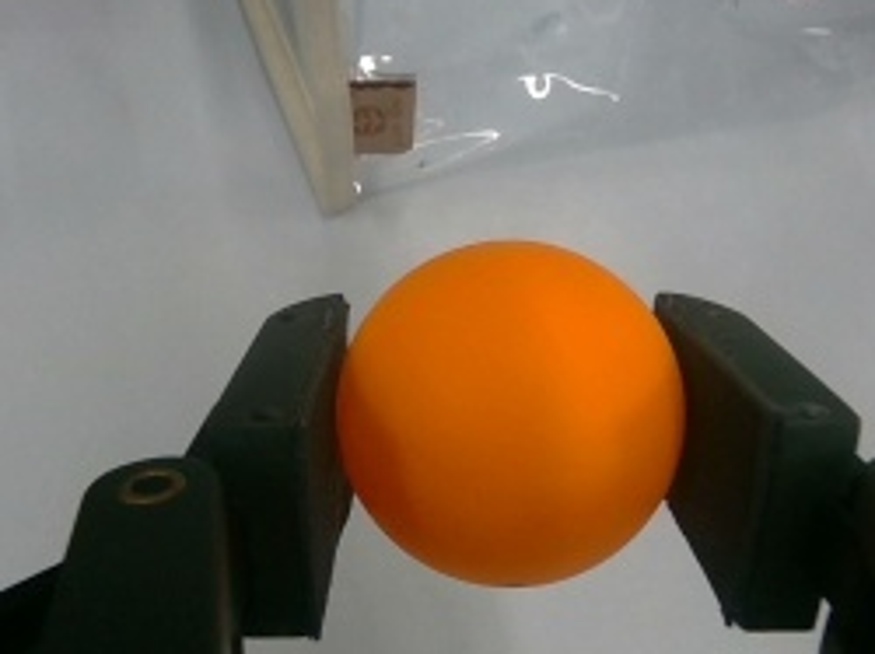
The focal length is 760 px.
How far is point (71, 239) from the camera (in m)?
0.25
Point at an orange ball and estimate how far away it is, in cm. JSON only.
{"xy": [512, 400], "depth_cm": 8.5}
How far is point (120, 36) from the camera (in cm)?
26.1
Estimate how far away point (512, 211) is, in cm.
24.4
